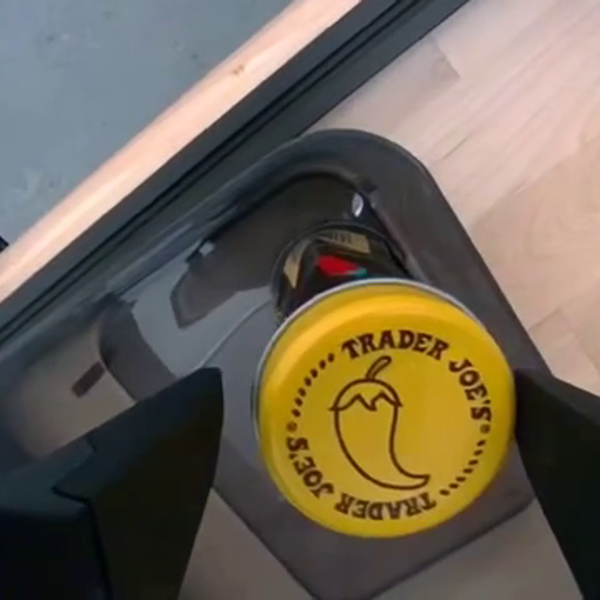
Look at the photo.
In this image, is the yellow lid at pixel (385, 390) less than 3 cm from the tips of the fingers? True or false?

True.

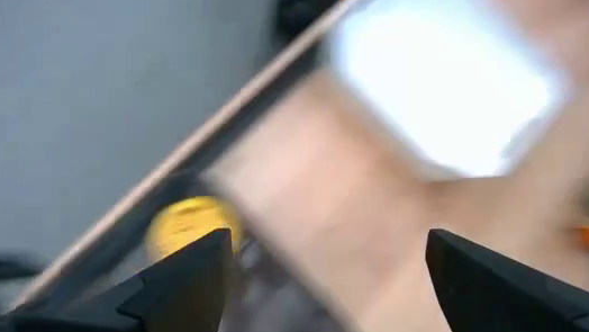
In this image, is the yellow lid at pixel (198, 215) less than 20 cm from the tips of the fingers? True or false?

True.

